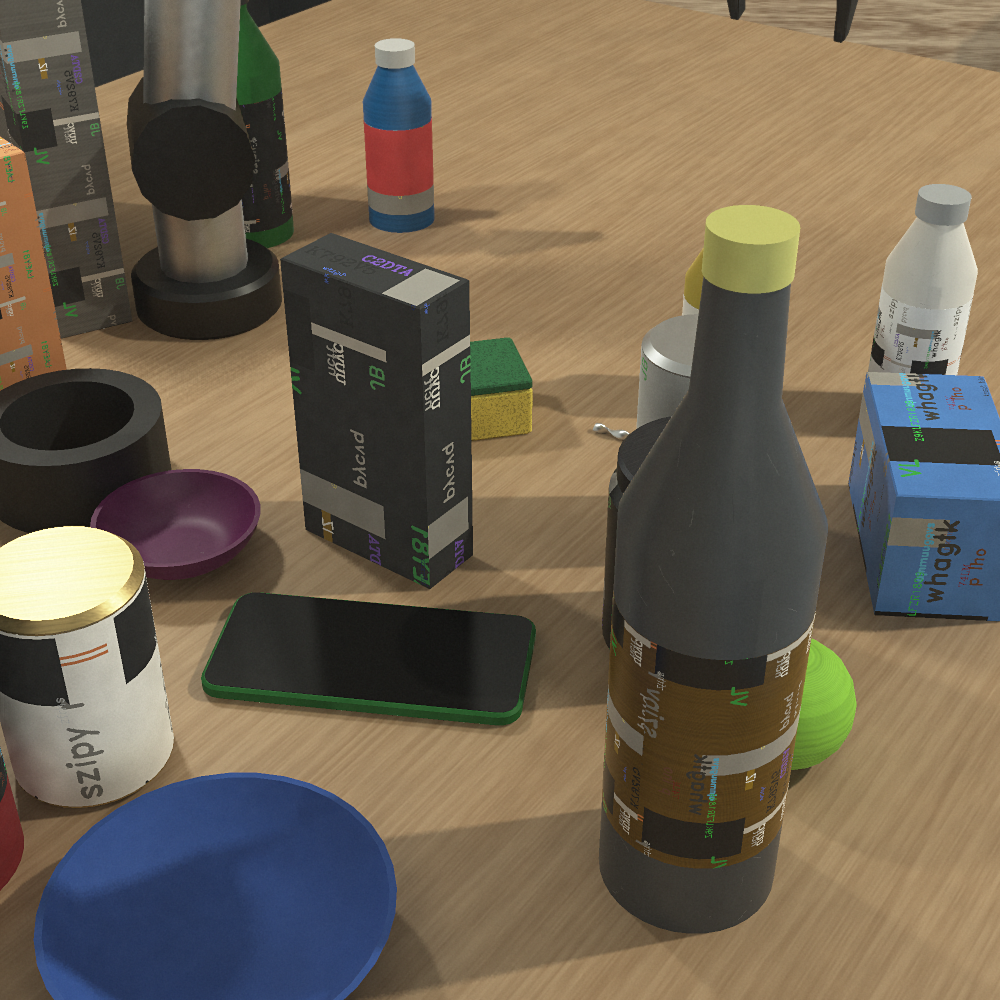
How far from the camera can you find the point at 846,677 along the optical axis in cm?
67.4

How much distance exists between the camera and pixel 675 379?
0.76 meters

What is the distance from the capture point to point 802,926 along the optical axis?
2.035 ft

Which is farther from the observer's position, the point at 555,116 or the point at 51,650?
the point at 555,116

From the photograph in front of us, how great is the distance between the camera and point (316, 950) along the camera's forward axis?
0.60 metres

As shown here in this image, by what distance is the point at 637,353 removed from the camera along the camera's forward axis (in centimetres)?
101.7

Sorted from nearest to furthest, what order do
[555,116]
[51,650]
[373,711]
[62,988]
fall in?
[62,988] → [51,650] → [373,711] → [555,116]

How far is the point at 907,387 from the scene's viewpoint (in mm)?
827

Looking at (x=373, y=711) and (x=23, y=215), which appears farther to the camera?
(x=23, y=215)

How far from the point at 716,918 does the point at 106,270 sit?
63.9 cm

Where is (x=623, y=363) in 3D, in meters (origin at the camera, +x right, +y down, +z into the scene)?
(0.084, -0.092, 1.006)

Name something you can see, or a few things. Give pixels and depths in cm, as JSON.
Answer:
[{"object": "box", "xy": [382, 404], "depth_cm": 75.6}, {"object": "bowl", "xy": [219, 896], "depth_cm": 62.8}]

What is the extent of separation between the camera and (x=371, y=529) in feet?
2.66

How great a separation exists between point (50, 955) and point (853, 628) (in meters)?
0.43

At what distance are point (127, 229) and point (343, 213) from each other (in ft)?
0.56

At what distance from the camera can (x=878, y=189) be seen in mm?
1244

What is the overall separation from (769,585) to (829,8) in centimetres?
332.4

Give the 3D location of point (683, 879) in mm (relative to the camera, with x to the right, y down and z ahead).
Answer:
(74, 153, 599)
